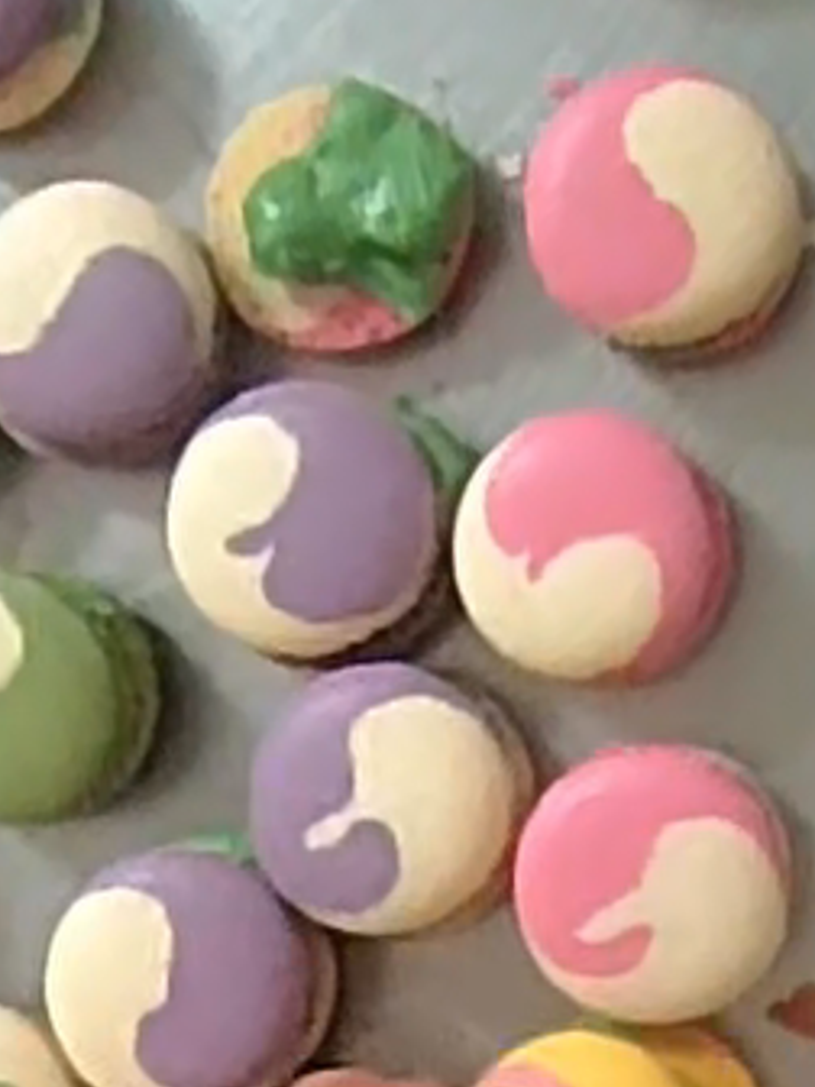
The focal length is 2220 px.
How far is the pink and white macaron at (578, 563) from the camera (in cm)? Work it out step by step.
Opposite edges: (450, 549), (741, 549)
Physical size: about 4.1 cm
Size in the image = 741 - 450 = 291 px
Distance = focal length * physical size / size in the image = 2220 * 4.1 / 291 = 31.3 cm
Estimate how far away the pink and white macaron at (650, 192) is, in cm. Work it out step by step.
Opposite edges: (522, 216), (808, 218)
Physical size: about 4.0 cm
Size in the image = sqrt((808 - 522)^2 + (218 - 216)^2) = 286 px
Distance = focal length * physical size / size in the image = 2220 * 4.0 / 286 = 31.0 cm
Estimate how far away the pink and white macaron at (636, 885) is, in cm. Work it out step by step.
Opposite edges: (511, 885), (793, 885)
Physical size: about 3.9 cm
Size in the image = 793 - 511 = 282 px
Distance = focal length * physical size / size in the image = 2220 * 3.9 / 282 = 30.7 cm
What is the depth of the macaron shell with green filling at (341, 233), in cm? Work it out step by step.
Opposite edges: (203, 216), (478, 216)
Physical size: about 3.9 cm
Size in the image = 478 - 203 = 275 px
Distance = focal length * physical size / size in the image = 2220 * 3.9 / 275 = 31.5 cm
